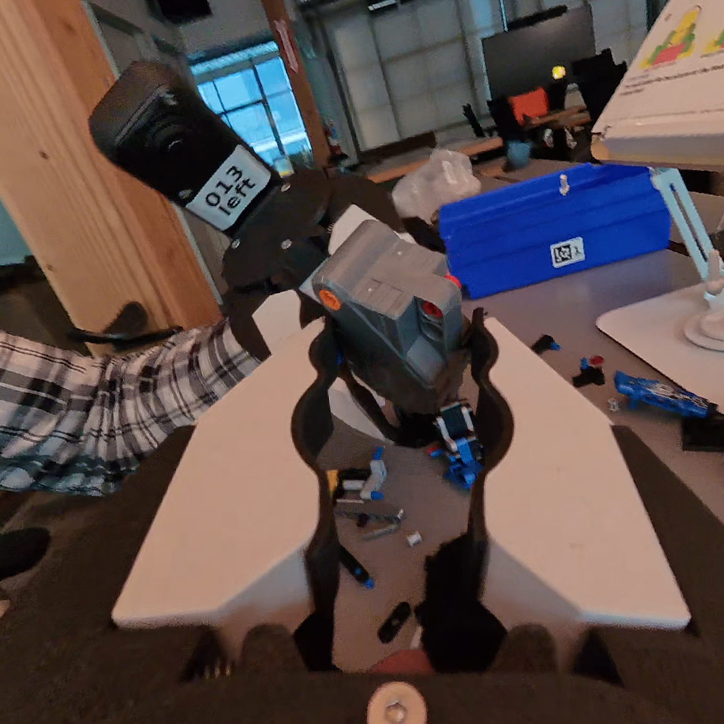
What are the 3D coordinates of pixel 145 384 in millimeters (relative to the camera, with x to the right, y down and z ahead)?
(-183, 21, 450)

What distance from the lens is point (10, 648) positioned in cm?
6.1

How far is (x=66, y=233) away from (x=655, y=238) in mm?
845

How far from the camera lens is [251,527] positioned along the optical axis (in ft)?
0.243

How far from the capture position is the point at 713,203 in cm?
72.8

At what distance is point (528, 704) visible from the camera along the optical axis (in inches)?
1.91

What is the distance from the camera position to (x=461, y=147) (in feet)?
6.299

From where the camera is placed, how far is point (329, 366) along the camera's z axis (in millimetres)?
127

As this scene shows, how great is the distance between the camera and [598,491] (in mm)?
76

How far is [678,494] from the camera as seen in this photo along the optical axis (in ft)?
0.245

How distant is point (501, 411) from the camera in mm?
97

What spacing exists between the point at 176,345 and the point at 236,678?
0.433 meters

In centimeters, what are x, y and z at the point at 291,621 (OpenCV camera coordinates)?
(-1.0, 3.8, 7.3)

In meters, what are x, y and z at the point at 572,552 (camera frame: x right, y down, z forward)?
(0.030, 0.027, 0.067)
